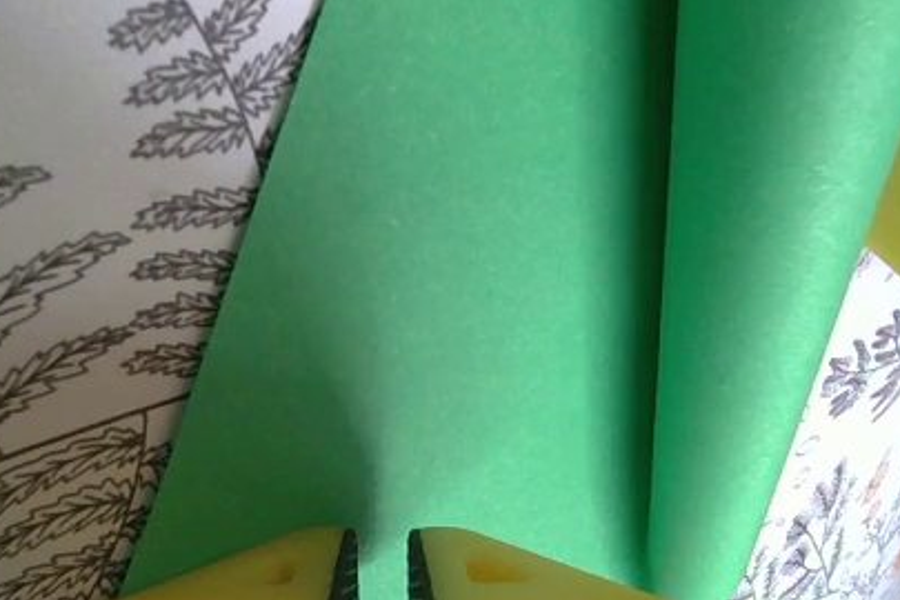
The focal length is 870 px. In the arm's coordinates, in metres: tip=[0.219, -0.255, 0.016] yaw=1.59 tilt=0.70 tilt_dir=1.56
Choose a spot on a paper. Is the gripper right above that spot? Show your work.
Paper: pixel (538, 158)
Going straight down, the gripper lands at: (370, 551)
Gap right in the picture: about 0.021 m
Gap up in the picture: about 0.042 m
Picture right, in the arm's axes = (cos(yaw), sin(yaw)) = (cos(1.59), sin(1.59)) = (-0.019, 1.000)
Picture up, in the arm's axes = (-sin(yaw), cos(yaw)) = (-1.000, -0.019)
Move = gap right * picture right + gap up * picture up = 0.021 * (-0.019, 1.000) + 0.042 * (-1.000, -0.019) = (-0.042, 0.020) m
New position = tip + move = (0.219, -0.255) + (-0.042, 0.020) = (0.177, -0.235) m
Distance to move = sqrt((-0.042)^2 + 0.020^2) = 0.047 m
Lined up (within 0.02 m)? 0.047 >= 0.02, so no
